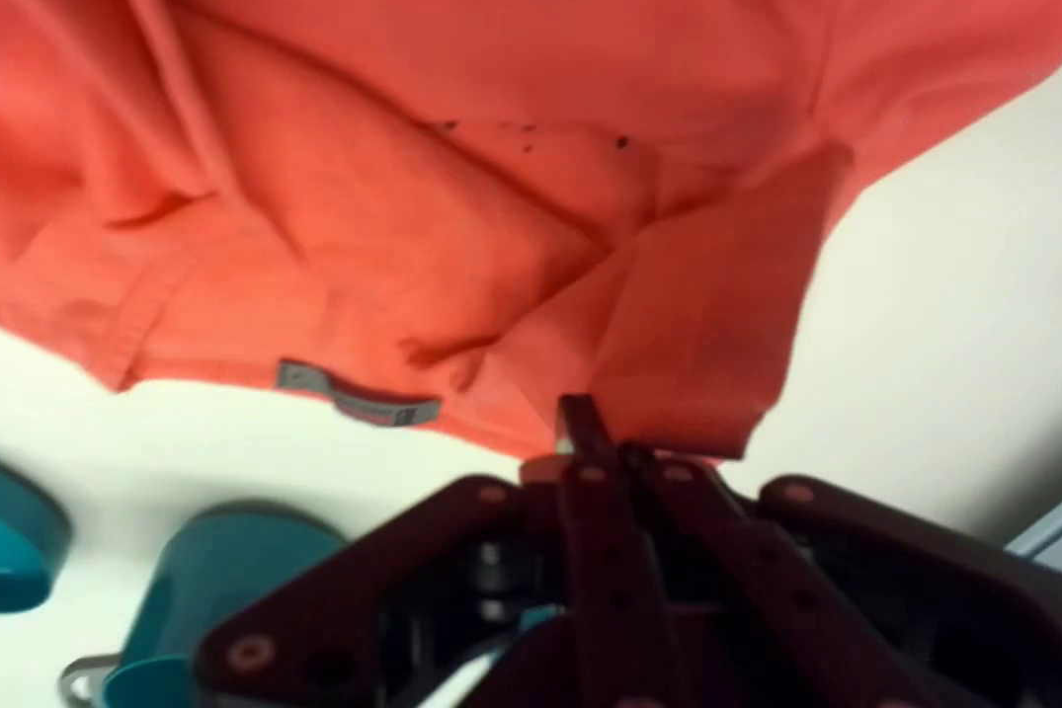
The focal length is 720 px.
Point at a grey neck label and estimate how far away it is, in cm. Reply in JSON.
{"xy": [356, 396], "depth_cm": 28.8}
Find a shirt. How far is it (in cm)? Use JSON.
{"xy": [370, 196], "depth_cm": 21.7}
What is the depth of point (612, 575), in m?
0.094
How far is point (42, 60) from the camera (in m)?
0.197
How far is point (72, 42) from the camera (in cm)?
16.8
